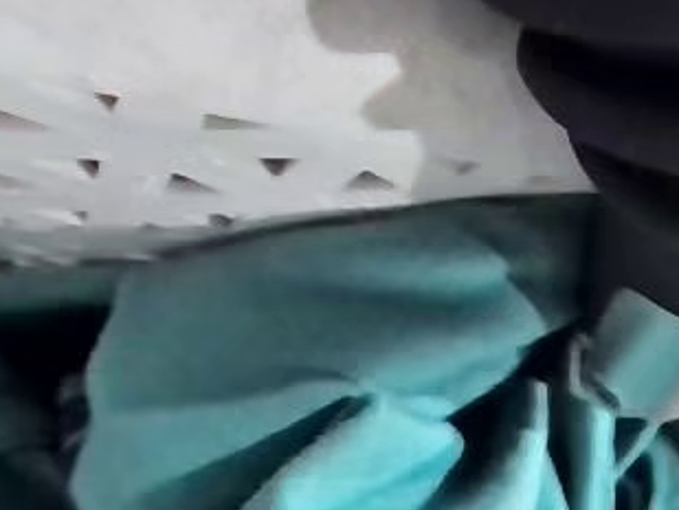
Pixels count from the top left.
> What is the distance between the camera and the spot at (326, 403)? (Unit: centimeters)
8.6 cm.
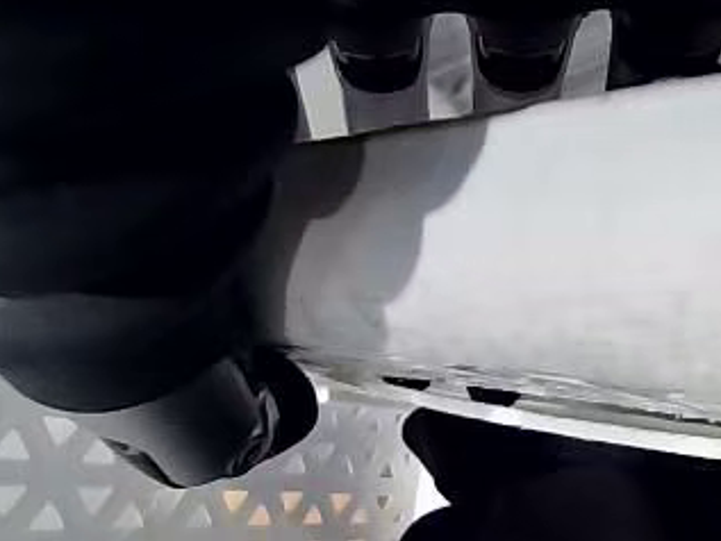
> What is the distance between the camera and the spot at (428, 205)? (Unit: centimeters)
6.2 cm.
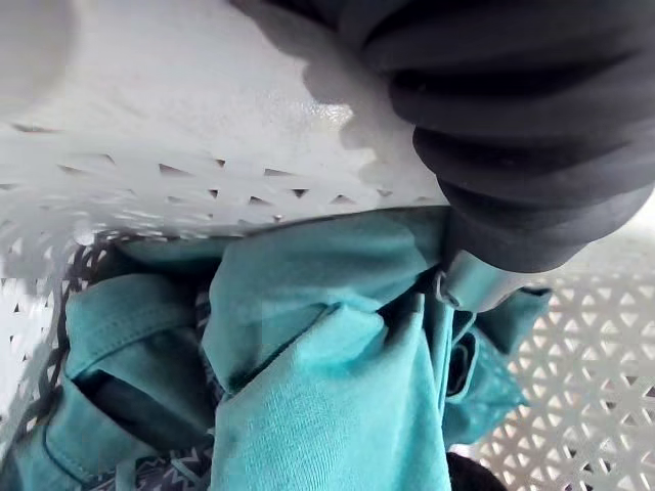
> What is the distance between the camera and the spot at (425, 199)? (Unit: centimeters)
8.6 cm.
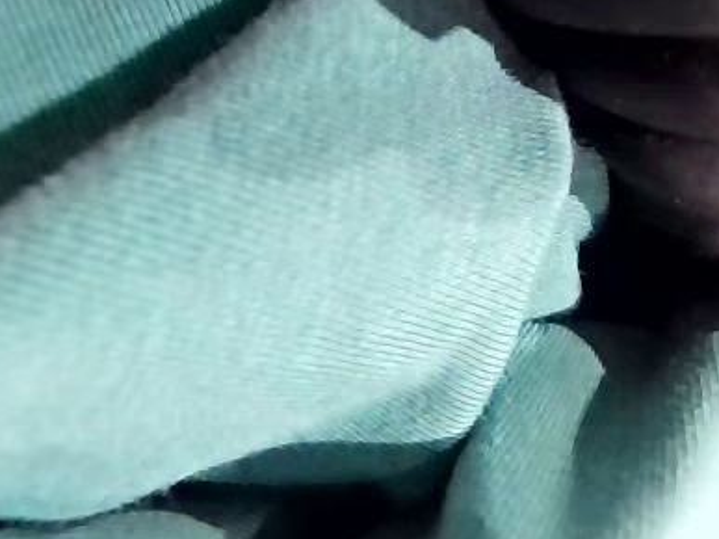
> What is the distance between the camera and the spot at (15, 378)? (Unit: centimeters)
3.9 cm.
